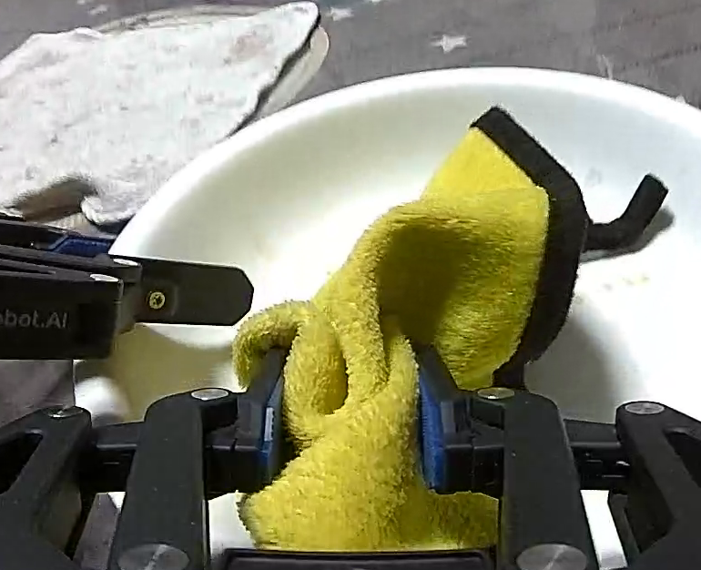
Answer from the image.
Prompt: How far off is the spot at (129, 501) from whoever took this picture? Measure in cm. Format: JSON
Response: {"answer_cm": 6.9}

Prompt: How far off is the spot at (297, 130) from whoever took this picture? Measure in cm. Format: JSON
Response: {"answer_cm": 26.2}

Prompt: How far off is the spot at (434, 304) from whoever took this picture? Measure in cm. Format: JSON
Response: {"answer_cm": 13.1}

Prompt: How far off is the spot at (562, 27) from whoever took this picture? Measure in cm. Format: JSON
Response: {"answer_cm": 39.1}

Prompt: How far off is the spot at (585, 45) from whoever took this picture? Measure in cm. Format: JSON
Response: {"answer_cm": 36.9}

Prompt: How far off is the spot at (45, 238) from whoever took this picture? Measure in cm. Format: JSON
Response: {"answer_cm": 21.4}

